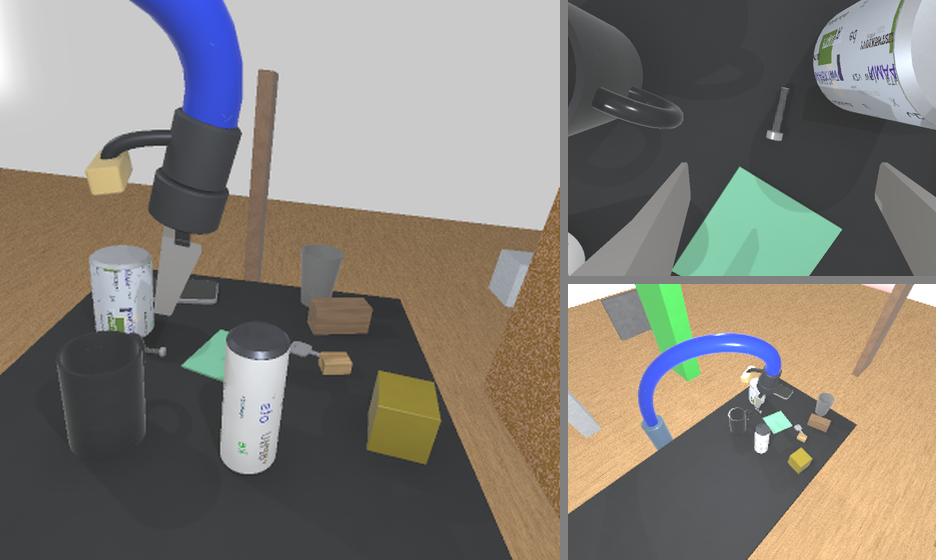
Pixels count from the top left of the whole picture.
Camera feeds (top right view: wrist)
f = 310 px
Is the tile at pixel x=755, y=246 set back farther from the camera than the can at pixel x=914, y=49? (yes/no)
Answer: yes
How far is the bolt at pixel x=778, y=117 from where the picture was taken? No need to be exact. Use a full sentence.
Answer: From where the picture was taken, the bolt at pixel x=778, y=117 is about 22 cm away.
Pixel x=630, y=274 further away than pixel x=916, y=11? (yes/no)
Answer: no
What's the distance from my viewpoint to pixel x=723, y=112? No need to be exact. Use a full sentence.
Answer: The range from the camera to pixel x=723, y=112 is 22 cm.
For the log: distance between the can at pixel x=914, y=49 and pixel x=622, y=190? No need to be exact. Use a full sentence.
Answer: distance from the can at pixel x=914, y=49 to pixel x=622, y=190 is roughly 20 cm
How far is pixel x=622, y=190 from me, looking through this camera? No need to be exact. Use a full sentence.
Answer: From the look of it, pixel x=622, y=190 is 22 cm from the camera.
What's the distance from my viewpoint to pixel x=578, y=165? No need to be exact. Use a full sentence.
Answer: The distance from the camera to pixel x=578, y=165 is 22 cm.
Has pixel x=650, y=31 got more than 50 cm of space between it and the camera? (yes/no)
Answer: no
